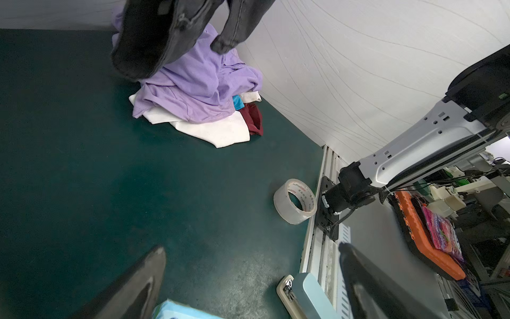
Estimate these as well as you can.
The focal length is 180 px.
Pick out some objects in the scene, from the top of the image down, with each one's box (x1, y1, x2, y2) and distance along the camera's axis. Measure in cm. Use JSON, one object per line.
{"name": "purple cloth", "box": [112, 7, 262, 123], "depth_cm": 37.9}
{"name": "white cloth", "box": [239, 91, 262, 103], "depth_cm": 58.8}
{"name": "white cloth", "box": [129, 94, 250, 148], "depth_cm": 47.6}
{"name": "blue cloth", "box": [233, 95, 245, 110], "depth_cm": 53.2}
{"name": "dark red cloth", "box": [239, 103, 263, 136], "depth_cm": 61.9}
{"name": "white tape roll", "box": [274, 179, 317, 224], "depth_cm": 41.5}
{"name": "orange plastic case", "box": [390, 191, 466, 280], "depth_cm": 62.7}
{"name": "pink plastic package", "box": [422, 206, 464, 262], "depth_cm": 64.0}

